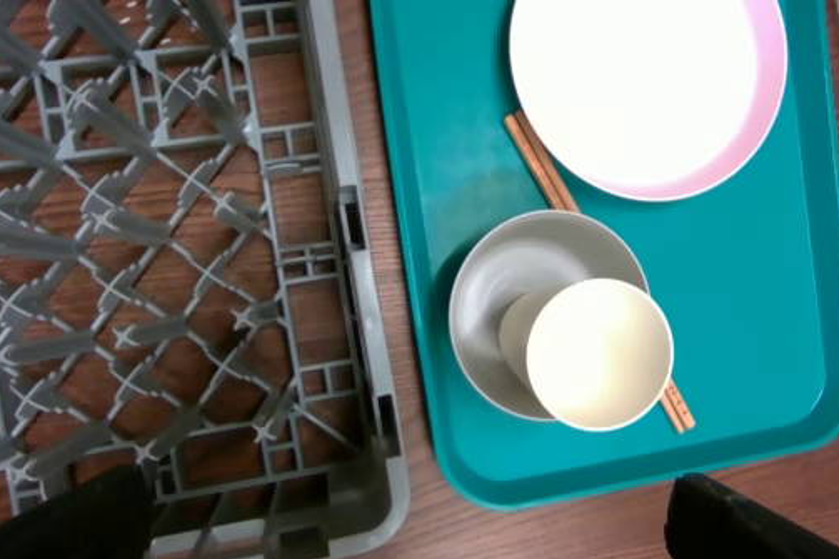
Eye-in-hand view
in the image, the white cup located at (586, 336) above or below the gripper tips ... above
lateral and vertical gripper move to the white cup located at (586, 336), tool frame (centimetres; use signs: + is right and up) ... 9, -6
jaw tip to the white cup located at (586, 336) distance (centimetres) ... 19
